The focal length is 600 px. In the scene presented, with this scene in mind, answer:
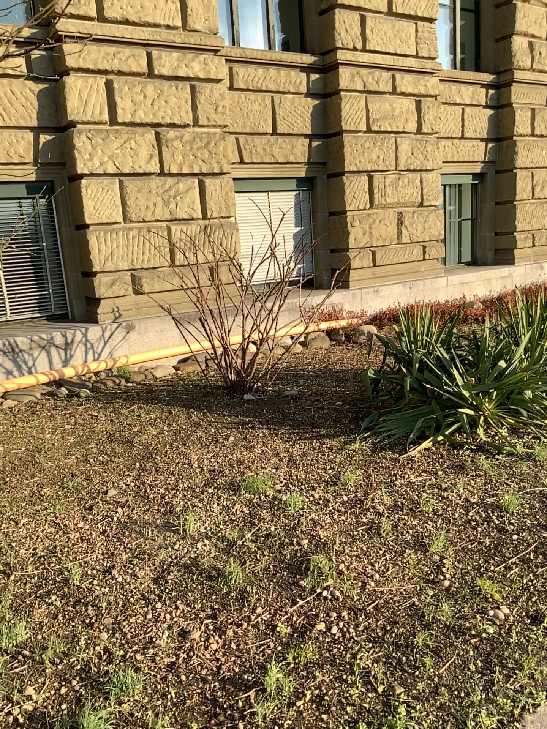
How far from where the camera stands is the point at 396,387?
4.50 metres

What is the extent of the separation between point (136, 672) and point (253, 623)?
46 cm

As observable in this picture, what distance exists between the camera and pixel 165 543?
286 cm

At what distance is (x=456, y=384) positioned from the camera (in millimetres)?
4176

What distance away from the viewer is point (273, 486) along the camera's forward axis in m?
3.40

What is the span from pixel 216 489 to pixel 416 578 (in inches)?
50.3

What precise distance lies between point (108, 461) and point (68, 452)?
306 millimetres

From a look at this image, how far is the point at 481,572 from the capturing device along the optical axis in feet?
8.38

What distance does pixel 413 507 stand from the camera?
122 inches

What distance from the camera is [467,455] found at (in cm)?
363

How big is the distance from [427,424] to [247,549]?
70.6 inches

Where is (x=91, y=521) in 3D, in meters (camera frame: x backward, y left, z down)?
(-3.08, 0.92, 0.84)

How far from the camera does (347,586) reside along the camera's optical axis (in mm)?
2480

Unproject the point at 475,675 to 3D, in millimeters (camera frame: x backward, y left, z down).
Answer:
(-1981, -667, 1044)

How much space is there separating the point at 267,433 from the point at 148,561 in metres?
1.65

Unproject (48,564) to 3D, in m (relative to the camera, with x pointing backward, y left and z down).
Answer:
(-2.70, 1.00, 0.93)

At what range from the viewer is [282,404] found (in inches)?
190

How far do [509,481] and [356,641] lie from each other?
5.05 ft
